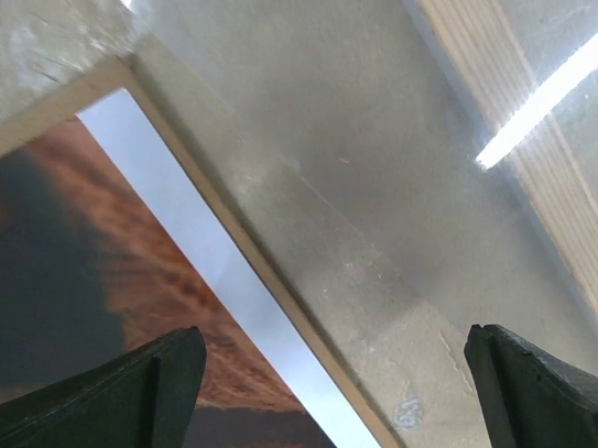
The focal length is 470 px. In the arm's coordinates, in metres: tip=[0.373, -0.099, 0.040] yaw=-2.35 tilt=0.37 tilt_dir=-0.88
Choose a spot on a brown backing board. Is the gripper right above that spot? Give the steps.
Brown backing board: at (111, 76)
Going straight down, the gripper lands at: (339, 297)
Gap right in the image ≈ -0.060 m
Gap up in the image ≈ 0.075 m
Image right, in the arm's axes = (cos(yaw), sin(yaw)) = (cos(-2.35), sin(-2.35)) = (-0.703, -0.711)
Image up, in the arm's axes = (-sin(yaw), cos(yaw)) = (0.711, -0.703)
Move = gap right × image right + gap up × image up = -0.060 × (-0.703, -0.711) + 0.075 × (0.711, -0.703) = (0.096, -0.010) m
Goal = tip + move = (0.373, -0.099) + (0.096, -0.010) = (0.469, -0.109) m
Distance to move = √(0.096² + (-0.010)²) = 0.097 m
Lined up (within 0.02 m)? 0.097 ≥ 0.02, so no
